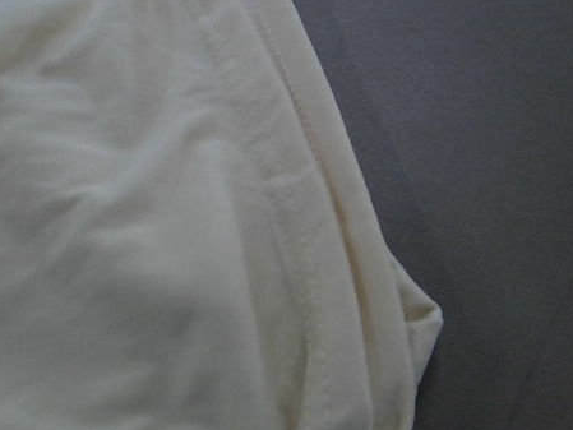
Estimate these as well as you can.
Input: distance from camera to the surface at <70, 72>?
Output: ~0.219 meters.
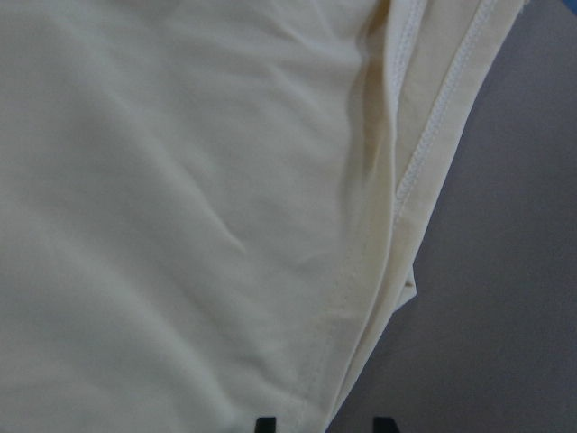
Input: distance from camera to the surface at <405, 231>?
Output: ~0.196 meters.
